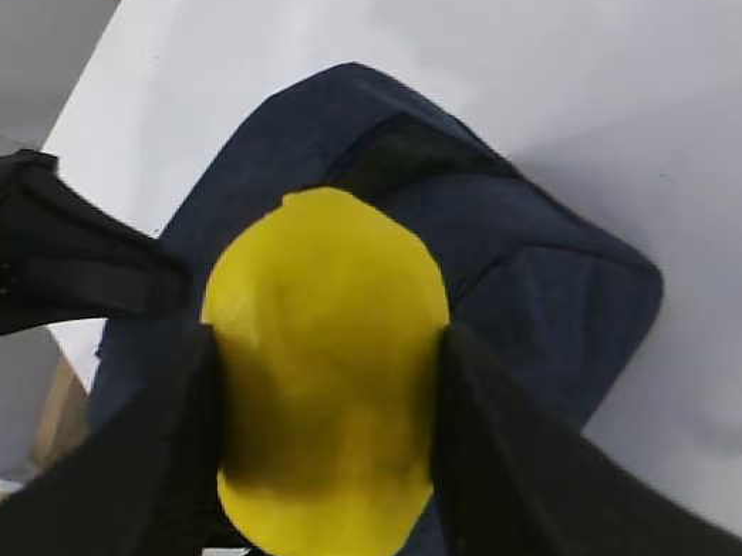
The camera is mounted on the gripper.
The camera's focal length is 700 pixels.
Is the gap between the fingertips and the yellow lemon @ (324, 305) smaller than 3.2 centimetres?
Yes.
